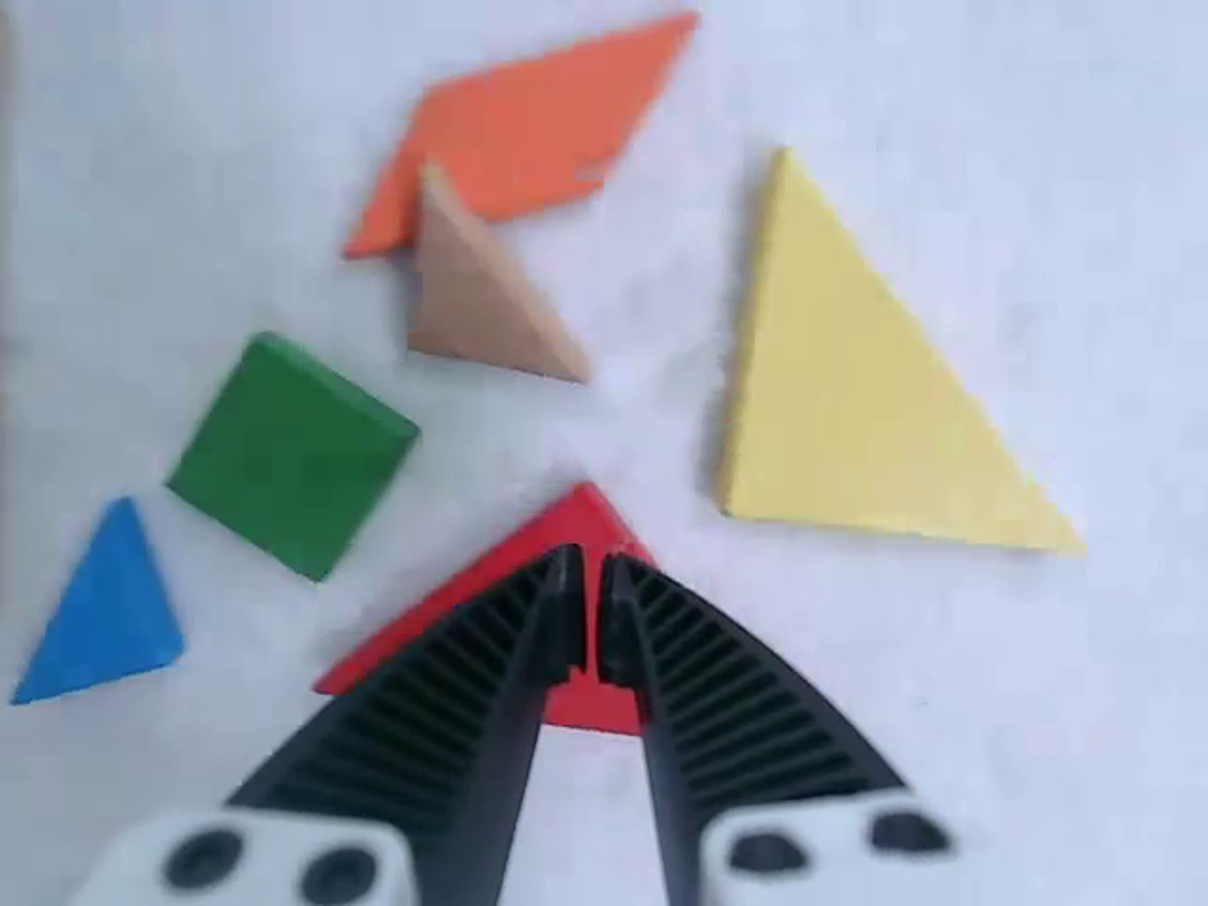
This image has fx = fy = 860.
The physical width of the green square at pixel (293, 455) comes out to 3 centimetres.
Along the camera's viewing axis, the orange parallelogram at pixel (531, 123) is 16 centimetres out.
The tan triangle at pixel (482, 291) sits 15 centimetres from the camera.
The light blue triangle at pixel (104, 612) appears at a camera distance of 17 centimetres.
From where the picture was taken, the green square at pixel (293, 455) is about 16 centimetres away.
